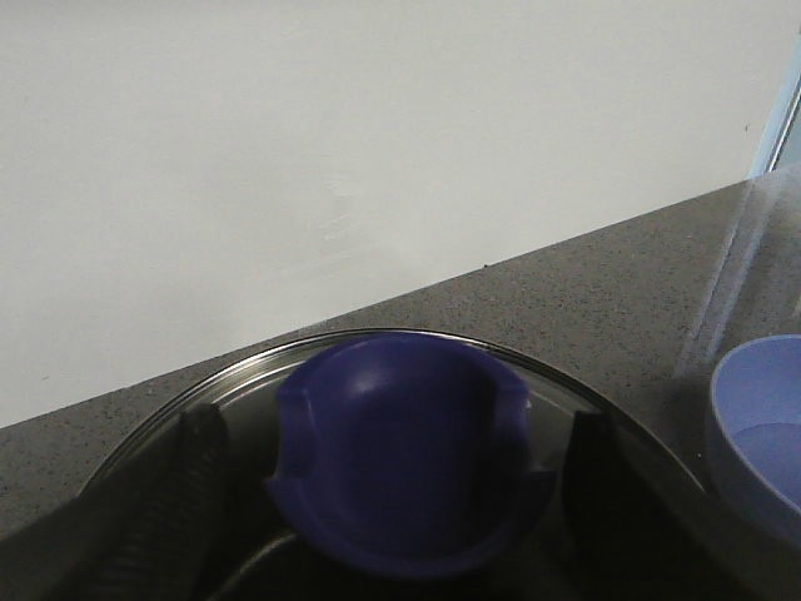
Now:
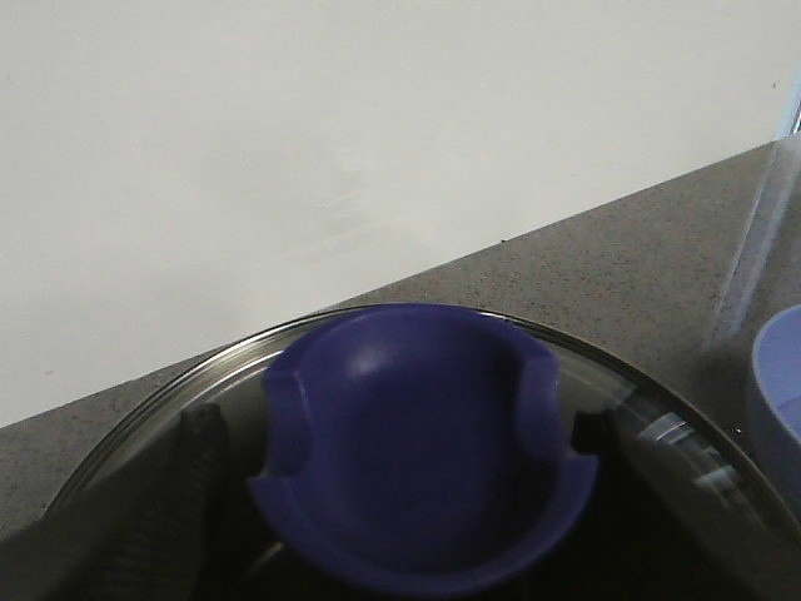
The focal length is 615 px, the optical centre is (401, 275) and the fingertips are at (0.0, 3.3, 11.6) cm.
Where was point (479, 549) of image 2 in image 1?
[450, 540]
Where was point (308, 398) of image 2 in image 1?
[314, 413]
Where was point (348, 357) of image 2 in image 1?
[349, 379]
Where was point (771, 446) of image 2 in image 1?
[725, 470]
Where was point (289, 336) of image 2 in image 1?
[290, 355]
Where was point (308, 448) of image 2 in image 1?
[314, 455]
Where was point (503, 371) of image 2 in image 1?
[482, 396]
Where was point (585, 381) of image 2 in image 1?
[551, 403]
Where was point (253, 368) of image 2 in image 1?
[256, 383]
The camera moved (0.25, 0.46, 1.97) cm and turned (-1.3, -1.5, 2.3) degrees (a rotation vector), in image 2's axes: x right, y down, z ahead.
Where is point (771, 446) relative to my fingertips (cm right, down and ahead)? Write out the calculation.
Same point in image 1: (725, 470)
Lens distortion: small
Corrected for the turn = (725, 470) rotated by (1.3, 1.5, -2.3) degrees = (751, 444)
Shift in x = 751 - 771 = -20 px
Pixels from centre = 751 - 401 = 350 px
Depth = (focal length * move right - pixels from centre * move ahead) / shift = (615 * 0.25 - 350 * 1.97) / (-20) = (153.75 - 689.5) / (-20) = -535.75 / (-20) = 26.8 cm
Right of the camera: about 15.9 cm
Down from the camera: about 7.3 cm
Offset = (right, down, depth) - fingertips = (15.9, 7.3, 26.8) - (0.0, 3.3, 11.6) = (15.9, 4.0, 15.2) cm
If I closed now, would that point be between the fingertips? no
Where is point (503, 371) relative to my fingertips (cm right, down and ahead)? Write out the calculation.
Same point in image 1: (482, 396)
Lens distortion: small
Corrected for the turn = (482, 396) rotated by (1.3, 1.5, -2.3) degrees = (503, 378)
Shift in y = 378 - 371 = 7 px, too small to triangulate
Estimated depth: about 11.9 cm
Right of the camera = (x - centre x) * depth / focal length = (503 - 401) * 11.9 / 615 = 2.0 cm
Down from the camera = (y - centre y) * depth / focal length = (371 - 275) * 11.9 / 615 = 1.9 cm
Offset = (right, down, depth) - fingertips = (2.0, 1.9, 11.9) - (0.0, 3.3, 11.6) = (2.0, -1.4, 0.3) cm
If I closed now, would that point be between the fingertips? maybe
